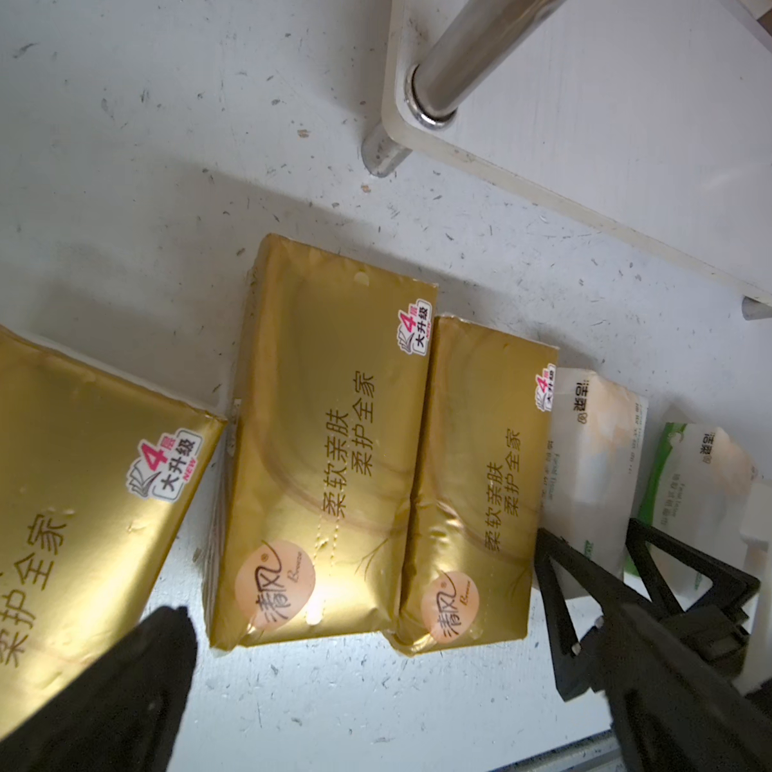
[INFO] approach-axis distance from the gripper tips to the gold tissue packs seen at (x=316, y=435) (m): 0.09
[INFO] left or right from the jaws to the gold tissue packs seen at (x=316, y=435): left
